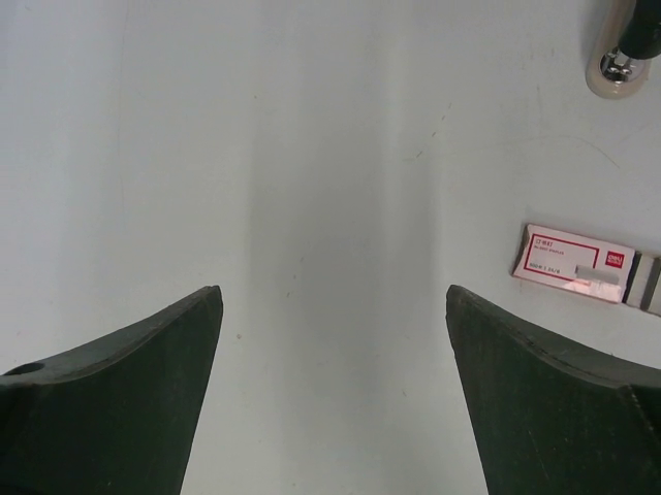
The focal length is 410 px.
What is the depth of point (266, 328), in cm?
33.9
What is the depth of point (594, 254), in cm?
27.9
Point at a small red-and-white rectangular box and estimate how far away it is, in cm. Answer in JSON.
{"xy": [570, 262], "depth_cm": 28.2}
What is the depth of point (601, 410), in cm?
6.0
